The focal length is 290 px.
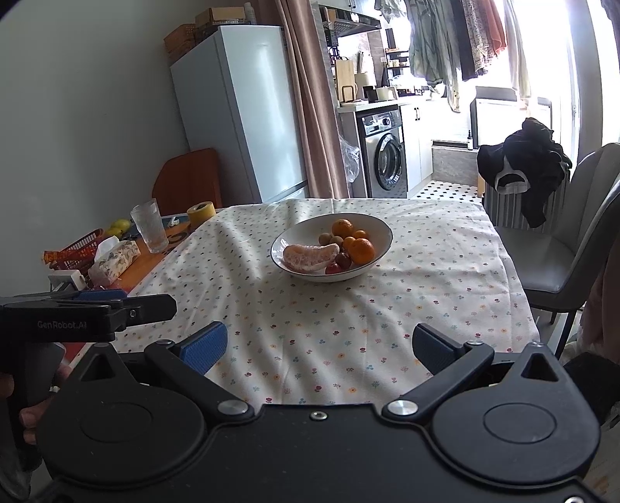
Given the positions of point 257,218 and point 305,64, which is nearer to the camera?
point 257,218

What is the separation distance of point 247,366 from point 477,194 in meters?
2.591

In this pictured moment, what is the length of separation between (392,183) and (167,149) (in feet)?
5.199

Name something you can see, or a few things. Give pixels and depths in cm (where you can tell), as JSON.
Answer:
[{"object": "grey chair", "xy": [569, 248]}, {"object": "red basket", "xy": [77, 250], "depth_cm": 62.1}, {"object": "white bowl", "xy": [381, 228], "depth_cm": 49.2}, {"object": "yellow tape roll", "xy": [201, 213], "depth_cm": 74.3}, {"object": "peeled pomelo segment", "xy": [310, 257], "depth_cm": 45.9}, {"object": "tissue box", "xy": [114, 257], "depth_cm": 58.8}]

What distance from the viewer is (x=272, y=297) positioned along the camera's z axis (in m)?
0.433

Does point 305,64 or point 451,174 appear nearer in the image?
point 305,64

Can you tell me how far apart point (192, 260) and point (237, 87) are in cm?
85.4

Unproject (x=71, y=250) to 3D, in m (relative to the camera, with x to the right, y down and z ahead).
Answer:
(-0.745, -0.014, 0.636)

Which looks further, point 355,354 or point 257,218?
point 257,218

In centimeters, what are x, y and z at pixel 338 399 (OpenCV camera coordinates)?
(2.1, 14.7, 26.7)

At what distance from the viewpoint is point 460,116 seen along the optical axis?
2.363m

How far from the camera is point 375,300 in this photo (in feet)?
1.276

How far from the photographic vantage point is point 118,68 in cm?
97.0

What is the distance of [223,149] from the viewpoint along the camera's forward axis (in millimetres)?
1254

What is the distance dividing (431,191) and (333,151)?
1.415 meters

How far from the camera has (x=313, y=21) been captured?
113.2 cm

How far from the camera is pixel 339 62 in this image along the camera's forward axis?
154.4 centimetres

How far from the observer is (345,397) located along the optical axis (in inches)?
10.56
